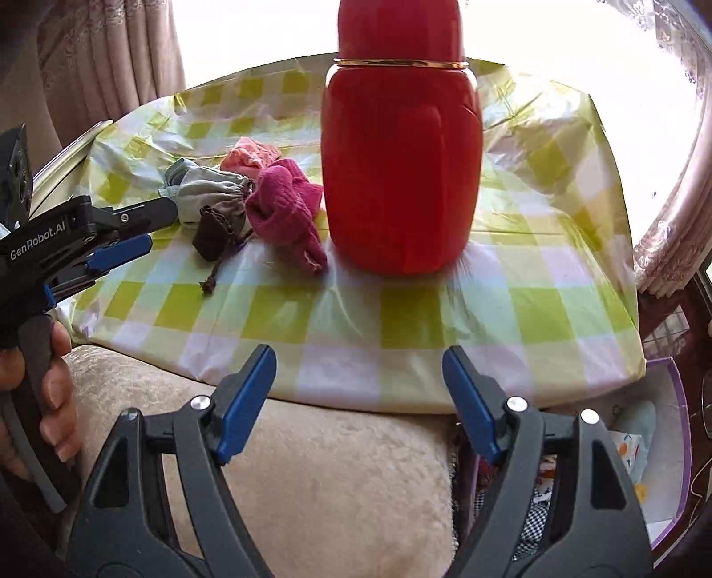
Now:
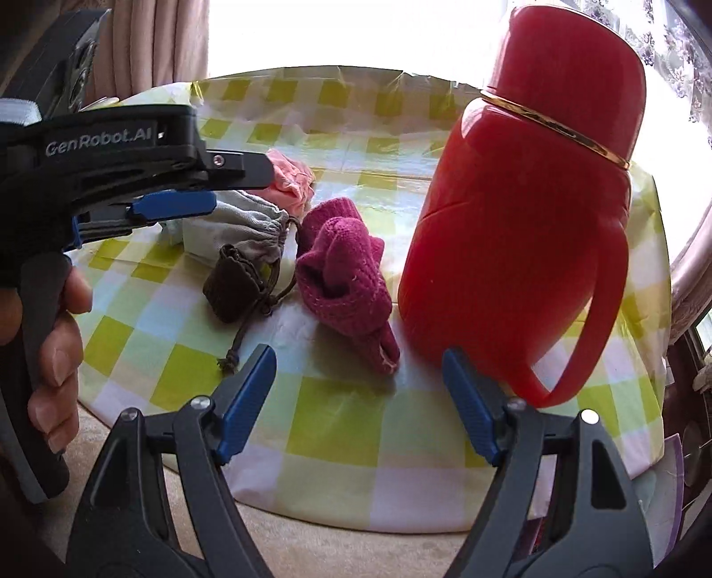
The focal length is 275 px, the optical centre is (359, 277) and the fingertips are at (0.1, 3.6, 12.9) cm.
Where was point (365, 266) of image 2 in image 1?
[283, 193]
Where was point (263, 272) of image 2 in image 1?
[233, 222]
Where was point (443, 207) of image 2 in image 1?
[330, 148]
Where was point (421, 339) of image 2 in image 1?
[346, 249]
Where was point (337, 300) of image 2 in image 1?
[268, 219]
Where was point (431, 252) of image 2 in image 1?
[332, 182]
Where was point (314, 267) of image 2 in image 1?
[255, 203]
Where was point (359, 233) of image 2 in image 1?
[279, 173]
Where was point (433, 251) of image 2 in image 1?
[333, 181]
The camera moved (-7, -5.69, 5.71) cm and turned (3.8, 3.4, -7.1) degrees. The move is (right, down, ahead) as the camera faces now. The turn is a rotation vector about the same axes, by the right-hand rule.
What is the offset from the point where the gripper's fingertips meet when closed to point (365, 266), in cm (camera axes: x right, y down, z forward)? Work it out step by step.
Match in image 1: (283, 193)
Lens distortion: small
Without the rotation = (283, 193) rotated by (-3.8, -3.4, 7.1) degrees = (277, 202)
Shift in x = 277 - 365 = -88 px
Pixels from centre = 277 - 359 = -82 px
Depth = (focal length × move right - pixels from centre × move ahead) / shift = (275 × (-7) - (-82) × 5.71) / (-88) = (-1925 - (-468.22)) / (-88) = -1456.78 / (-88) = 16.6 cm
Right of the camera = (x - centre x) × depth / focal length = (365 - 359) × 16.6 / 275 = 0.4 cm
Down from the camera = (y - centre y) × depth / focal length = (266 - 277) × 16.6 / 275 = -0.7 cm
From the fingertips = (right, down, depth) - fingertips = (0.4, -0.7, 16.6) - (0.1, 3.6, 12.9) = (0.3, -4.3, 3.7) cm
Between the fingers? no
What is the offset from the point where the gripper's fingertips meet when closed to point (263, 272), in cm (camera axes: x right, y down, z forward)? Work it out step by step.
Match in image 1: (233, 222)
Lens distortion: too large to triangulate
Depth by eye ≈ 21.5 cm
Right of the camera ≈ -7.9 cm
Down from the camera ≈ -0.4 cm
From the fingertips = (right, down, depth) - fingertips = (-7.9, -0.4, 21.5) - (0.1, 3.6, 12.9) = (-8.0, -4.0, 8.6) cm
Between the fingers? no
